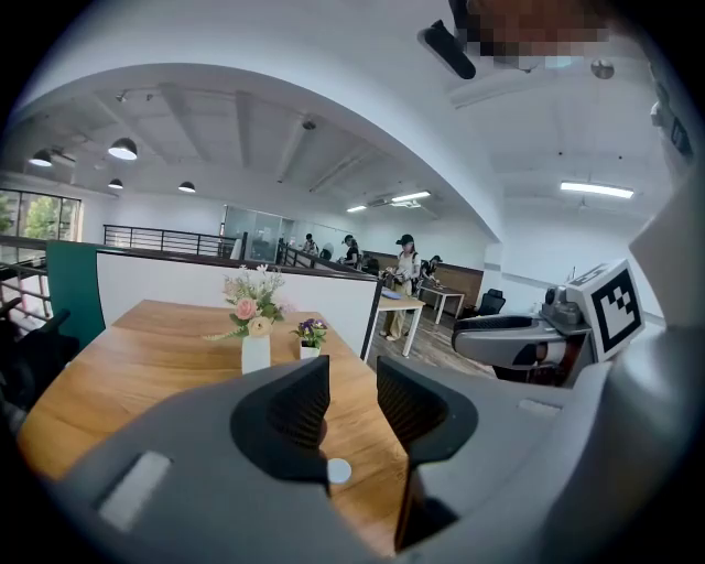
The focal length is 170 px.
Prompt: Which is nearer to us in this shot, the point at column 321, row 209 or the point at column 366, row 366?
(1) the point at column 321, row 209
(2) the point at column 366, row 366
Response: (2) the point at column 366, row 366

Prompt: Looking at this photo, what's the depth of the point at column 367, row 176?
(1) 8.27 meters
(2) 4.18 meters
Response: (2) 4.18 meters

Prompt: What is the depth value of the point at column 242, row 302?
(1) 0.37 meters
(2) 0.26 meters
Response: (2) 0.26 meters

